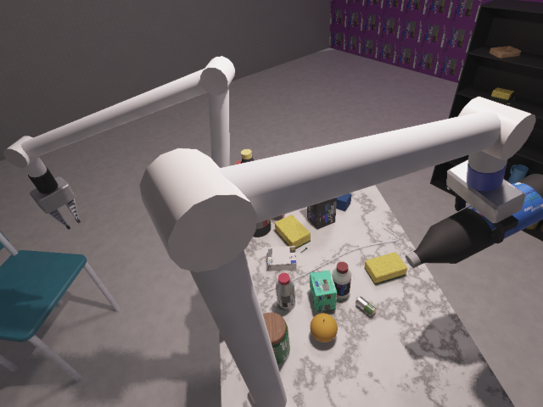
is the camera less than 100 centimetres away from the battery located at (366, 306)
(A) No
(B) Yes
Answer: (B)
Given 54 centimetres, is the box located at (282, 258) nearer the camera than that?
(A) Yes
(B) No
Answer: (B)
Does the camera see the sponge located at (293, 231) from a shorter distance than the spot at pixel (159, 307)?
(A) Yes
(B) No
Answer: (A)
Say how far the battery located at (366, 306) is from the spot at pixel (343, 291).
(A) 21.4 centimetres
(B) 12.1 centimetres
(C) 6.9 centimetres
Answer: (C)
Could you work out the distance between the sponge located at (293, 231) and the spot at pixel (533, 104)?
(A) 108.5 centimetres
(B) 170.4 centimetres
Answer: (B)
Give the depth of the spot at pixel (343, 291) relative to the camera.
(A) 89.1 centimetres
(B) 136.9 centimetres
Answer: (A)
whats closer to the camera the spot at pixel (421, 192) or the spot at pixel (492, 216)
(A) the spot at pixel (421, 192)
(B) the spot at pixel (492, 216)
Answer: (B)
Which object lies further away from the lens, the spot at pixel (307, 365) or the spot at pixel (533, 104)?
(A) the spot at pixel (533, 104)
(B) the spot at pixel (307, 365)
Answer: (A)
